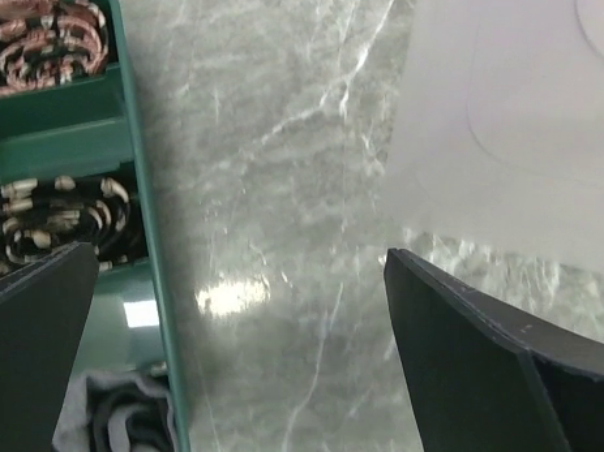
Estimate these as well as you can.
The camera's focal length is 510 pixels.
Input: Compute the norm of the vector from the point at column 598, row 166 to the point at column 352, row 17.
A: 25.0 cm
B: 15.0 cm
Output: A
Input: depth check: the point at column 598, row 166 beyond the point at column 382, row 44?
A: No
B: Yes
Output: A
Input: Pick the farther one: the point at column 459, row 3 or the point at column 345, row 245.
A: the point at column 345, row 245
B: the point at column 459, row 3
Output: A
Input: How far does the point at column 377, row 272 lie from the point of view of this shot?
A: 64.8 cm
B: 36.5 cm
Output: B
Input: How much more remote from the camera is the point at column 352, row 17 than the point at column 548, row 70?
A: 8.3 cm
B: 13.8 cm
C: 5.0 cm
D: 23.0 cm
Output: D
